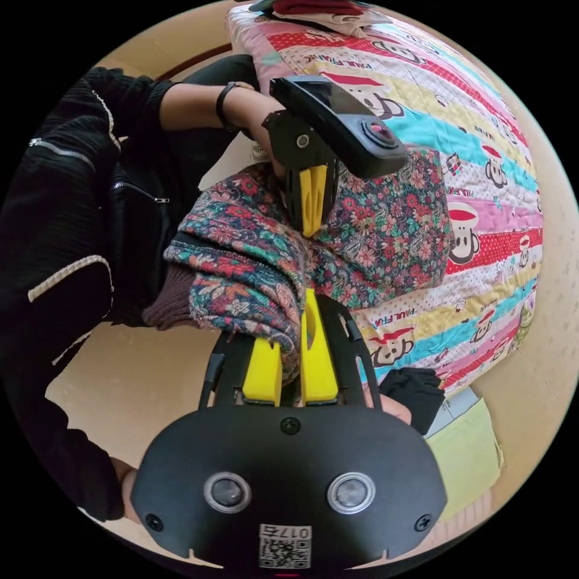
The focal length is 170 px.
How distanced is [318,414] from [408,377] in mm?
686

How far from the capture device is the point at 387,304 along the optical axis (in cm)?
40.2

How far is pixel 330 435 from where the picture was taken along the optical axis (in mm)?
40

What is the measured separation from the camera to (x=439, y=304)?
1.361ft

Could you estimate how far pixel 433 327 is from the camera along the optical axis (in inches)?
18.09

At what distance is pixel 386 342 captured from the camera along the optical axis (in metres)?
0.447

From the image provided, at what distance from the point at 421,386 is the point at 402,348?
18.4 centimetres

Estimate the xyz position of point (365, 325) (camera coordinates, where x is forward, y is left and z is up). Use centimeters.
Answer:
(42.7, -20.7, -8.2)

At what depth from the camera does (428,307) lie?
0.418 metres

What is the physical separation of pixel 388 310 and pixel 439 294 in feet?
0.675

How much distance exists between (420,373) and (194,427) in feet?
2.620

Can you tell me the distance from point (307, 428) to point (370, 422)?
2.1 centimetres

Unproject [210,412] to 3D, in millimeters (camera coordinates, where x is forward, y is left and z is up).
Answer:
(46, 27, -40)

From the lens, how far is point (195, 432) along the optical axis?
39 millimetres

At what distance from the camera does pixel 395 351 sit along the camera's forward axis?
486mm

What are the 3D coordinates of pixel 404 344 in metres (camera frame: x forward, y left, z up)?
(0.480, -0.392, -0.166)

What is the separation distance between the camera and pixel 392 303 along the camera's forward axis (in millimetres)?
400
